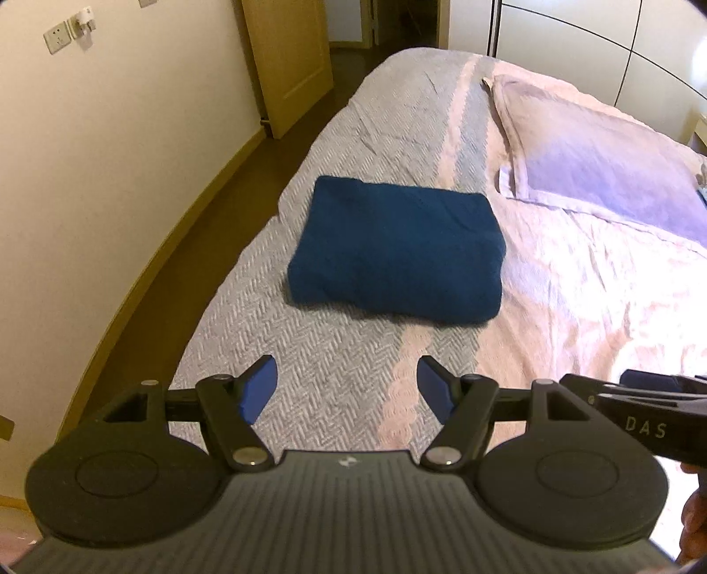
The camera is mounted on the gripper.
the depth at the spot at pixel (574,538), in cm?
About 3.4 cm from the camera.
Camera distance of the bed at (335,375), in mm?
It's about 389 mm away.
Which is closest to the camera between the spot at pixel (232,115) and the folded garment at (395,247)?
The folded garment at (395,247), it seems.
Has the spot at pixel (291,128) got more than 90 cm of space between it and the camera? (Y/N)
Y
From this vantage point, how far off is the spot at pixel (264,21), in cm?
It's about 102.1 cm away.
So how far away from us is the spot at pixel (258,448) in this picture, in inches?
The spot at pixel (258,448) sits about 2.5 in away.
